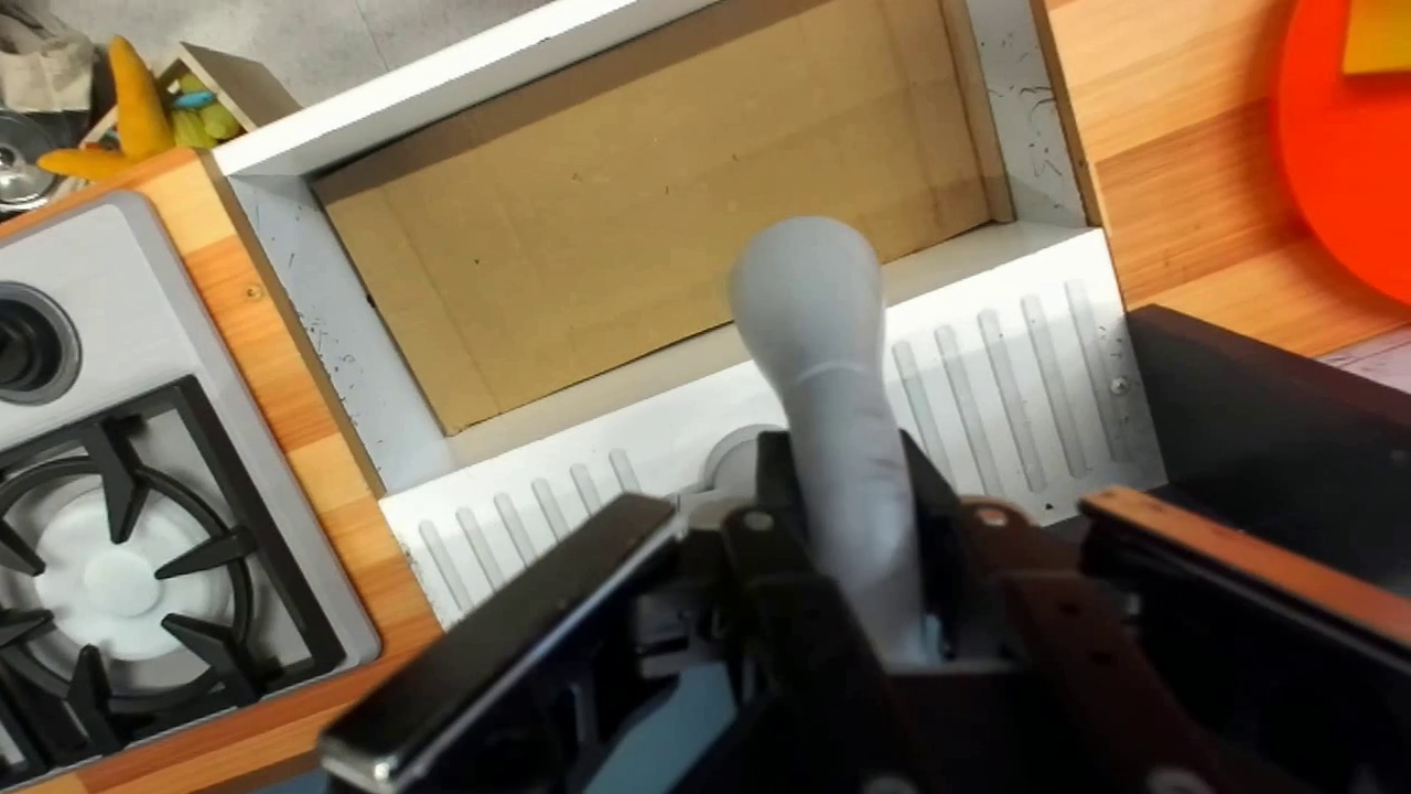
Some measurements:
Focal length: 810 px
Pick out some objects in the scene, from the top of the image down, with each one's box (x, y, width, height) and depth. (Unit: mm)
- orange plate: [1272, 0, 139, 304]; 297 mm
- wooden box: [52, 43, 249, 157]; 758 mm
- gray toy stove: [0, 193, 379, 595]; 327 mm

